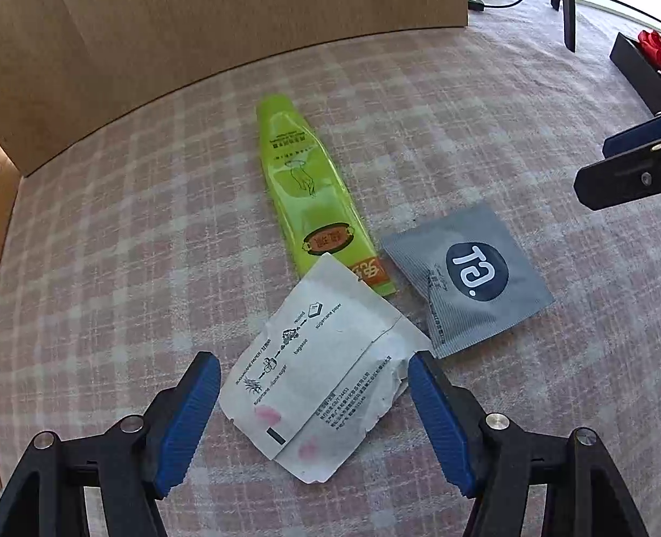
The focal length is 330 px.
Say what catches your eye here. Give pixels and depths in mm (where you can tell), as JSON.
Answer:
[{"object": "green tube", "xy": [308, 194], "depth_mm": 181}, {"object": "black container", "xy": [639, 70]}, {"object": "white paper packet", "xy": [324, 370], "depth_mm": 141}, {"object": "grey sachet", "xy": [470, 278], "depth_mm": 152}]

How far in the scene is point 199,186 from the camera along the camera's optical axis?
0.21 metres

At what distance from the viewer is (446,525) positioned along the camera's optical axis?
116 millimetres

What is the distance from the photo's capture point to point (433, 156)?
0.20 metres

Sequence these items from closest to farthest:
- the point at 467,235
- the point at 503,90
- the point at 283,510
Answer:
the point at 283,510 < the point at 467,235 < the point at 503,90

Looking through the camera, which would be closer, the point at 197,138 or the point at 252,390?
the point at 252,390

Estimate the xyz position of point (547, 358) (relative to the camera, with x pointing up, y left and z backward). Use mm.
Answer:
(-47, -113, -142)

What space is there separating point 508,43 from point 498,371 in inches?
12.69

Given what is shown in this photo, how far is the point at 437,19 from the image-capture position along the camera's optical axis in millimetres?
258

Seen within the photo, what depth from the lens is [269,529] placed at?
127 millimetres

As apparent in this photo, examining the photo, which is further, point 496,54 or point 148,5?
point 496,54

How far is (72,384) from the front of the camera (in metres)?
0.17

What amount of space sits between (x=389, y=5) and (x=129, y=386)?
384 mm

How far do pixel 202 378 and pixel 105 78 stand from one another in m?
0.30

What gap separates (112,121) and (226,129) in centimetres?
15.7

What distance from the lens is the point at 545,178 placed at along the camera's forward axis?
184 mm

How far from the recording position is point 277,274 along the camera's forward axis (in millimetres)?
178

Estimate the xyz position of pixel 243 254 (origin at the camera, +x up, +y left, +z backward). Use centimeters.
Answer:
(0.8, 5.0, -18.7)
